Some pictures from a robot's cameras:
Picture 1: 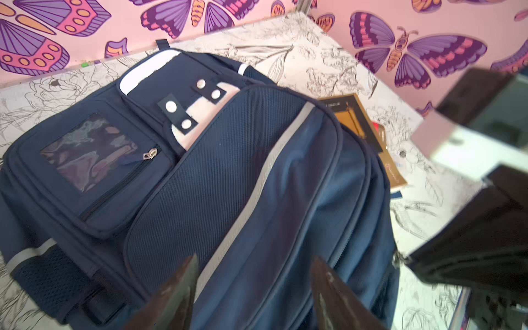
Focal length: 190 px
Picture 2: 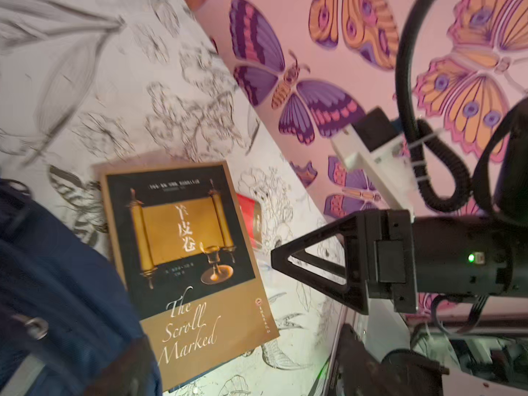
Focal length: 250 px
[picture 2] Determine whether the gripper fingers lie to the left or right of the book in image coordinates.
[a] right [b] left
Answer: a
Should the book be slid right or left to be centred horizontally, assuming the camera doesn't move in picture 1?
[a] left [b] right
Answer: a
